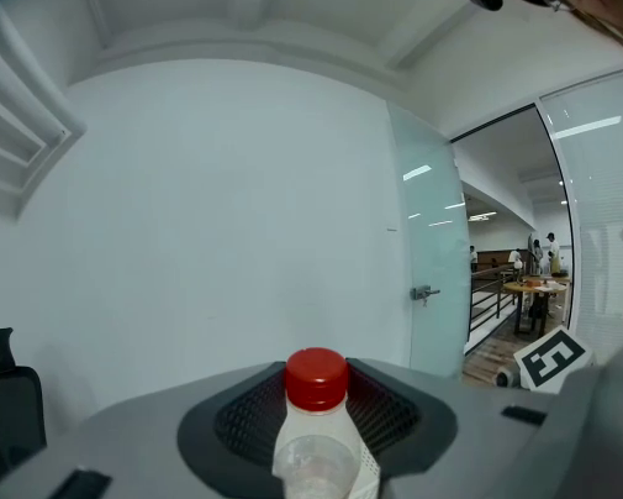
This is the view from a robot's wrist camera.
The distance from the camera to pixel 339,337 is 37.3 inches.
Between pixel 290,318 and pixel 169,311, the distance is 22.1 inches.
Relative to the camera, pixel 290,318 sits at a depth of 34.1 inches.
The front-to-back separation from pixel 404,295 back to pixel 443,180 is 9.7 inches.
